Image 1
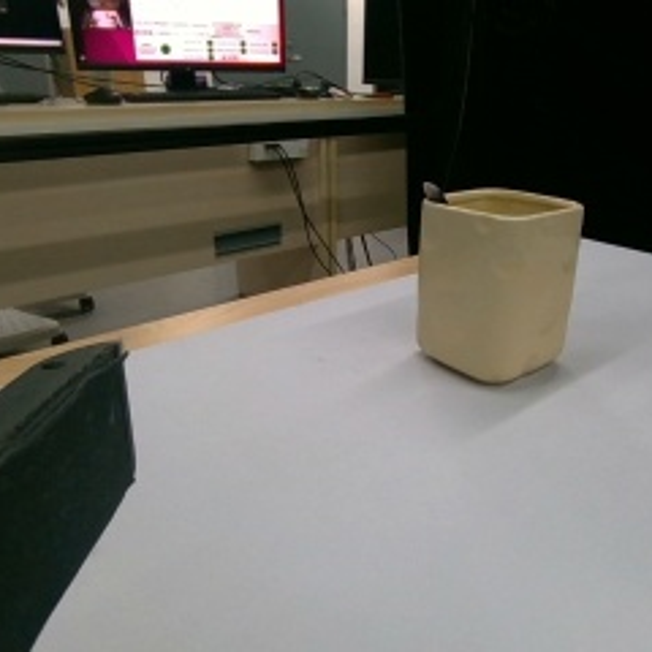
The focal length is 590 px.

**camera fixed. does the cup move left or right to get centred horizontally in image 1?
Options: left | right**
left

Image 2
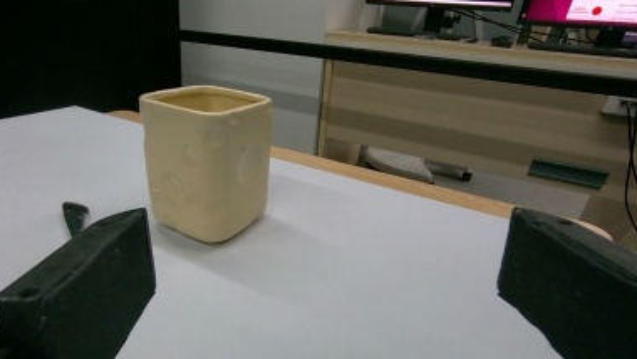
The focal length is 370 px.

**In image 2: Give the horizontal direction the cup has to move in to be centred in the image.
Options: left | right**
right

